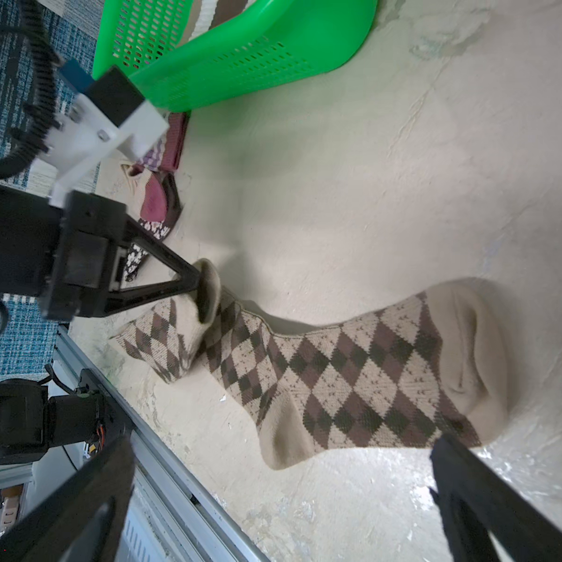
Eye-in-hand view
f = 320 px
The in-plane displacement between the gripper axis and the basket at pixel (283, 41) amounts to 0.00 meters left and 0.13 meters up.
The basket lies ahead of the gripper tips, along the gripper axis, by 0.20 meters.
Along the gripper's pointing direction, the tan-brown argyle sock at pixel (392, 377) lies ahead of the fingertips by 0.09 meters.
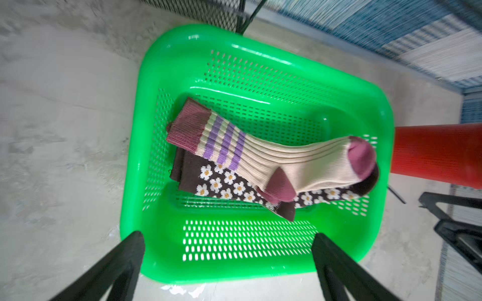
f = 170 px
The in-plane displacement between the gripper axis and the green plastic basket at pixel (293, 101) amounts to 0.11 meters right and 0.02 meters up.
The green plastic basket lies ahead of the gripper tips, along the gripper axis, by 0.23 meters.
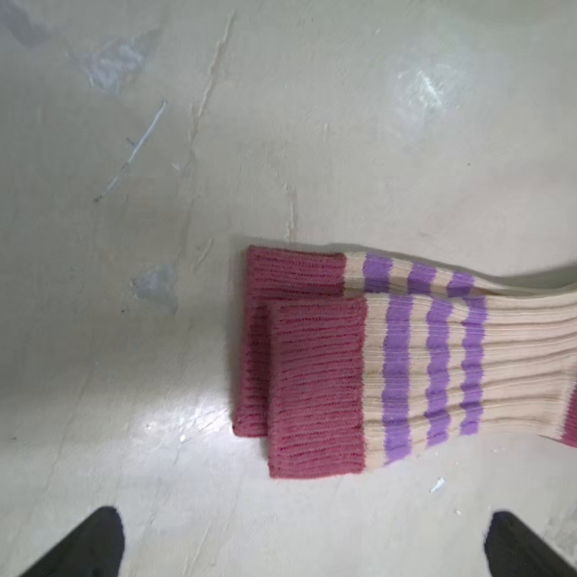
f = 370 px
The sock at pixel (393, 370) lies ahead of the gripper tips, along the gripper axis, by 0.08 meters.
